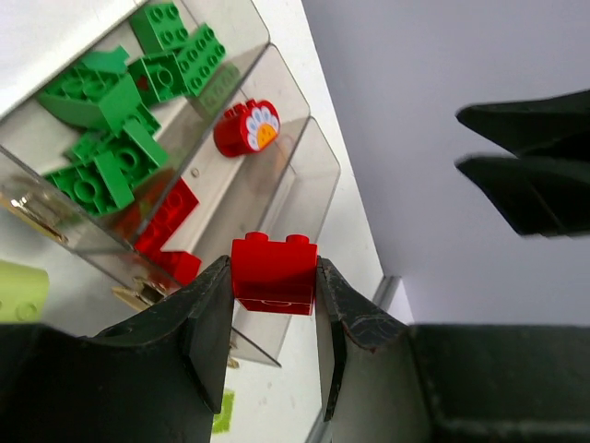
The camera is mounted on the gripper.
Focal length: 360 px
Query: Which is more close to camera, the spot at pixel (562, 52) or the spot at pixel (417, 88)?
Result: The spot at pixel (562, 52) and the spot at pixel (417, 88) differ in depth, and the closer of them is the spot at pixel (562, 52).
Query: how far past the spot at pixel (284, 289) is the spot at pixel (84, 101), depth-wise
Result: The spot at pixel (84, 101) is more remote from the camera than the spot at pixel (284, 289) by 0.064 m.
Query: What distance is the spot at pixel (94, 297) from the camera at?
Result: The camera sees the spot at pixel (94, 297) at a depth of 0.235 m.
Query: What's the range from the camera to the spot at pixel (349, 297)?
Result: The photo places the spot at pixel (349, 297) at a depth of 0.098 m.
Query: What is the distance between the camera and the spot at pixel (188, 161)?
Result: Along the camera's viewing axis, the spot at pixel (188, 161) is 0.231 m out.
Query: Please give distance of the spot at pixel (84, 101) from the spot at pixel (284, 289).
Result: The Euclidean distance from the spot at pixel (84, 101) to the spot at pixel (284, 289) measures 0.160 m.
